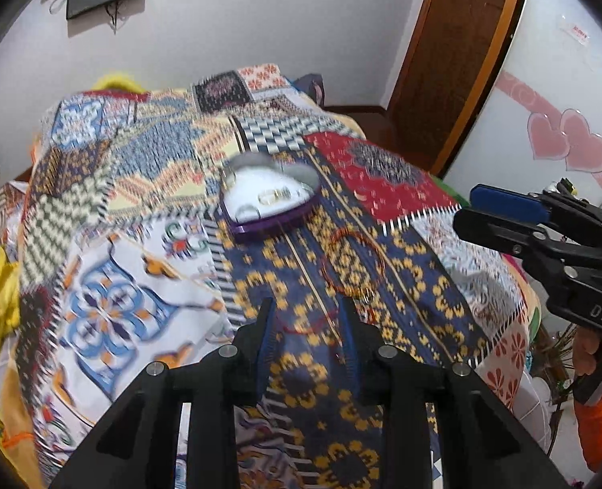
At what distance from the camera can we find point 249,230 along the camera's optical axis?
20.3 centimetres

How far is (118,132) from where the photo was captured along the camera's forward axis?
370 millimetres

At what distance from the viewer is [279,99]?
57.3cm

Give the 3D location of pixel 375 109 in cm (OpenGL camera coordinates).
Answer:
(67.2, 123.4, -194.3)

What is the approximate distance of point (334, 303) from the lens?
18.8cm

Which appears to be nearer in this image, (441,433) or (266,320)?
(441,433)

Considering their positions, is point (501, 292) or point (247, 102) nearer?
point (501, 292)

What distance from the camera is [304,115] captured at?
0.506 meters

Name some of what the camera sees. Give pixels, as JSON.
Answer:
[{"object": "thin red string bracelet", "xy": [311, 331]}]

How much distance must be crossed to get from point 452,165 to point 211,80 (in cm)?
114.1

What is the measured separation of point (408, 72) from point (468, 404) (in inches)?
87.96

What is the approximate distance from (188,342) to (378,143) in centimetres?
178.8

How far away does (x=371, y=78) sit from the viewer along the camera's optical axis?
1.637 meters

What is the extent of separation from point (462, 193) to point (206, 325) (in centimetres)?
126.7

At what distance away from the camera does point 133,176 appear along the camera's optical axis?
233 mm

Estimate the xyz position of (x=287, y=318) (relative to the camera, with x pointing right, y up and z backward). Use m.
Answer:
(-0.011, -0.055, -0.179)

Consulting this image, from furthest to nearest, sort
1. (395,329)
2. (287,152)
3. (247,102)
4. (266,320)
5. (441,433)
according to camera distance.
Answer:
(247,102) → (287,152) → (395,329) → (266,320) → (441,433)

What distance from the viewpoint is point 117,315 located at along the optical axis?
0.436 ft
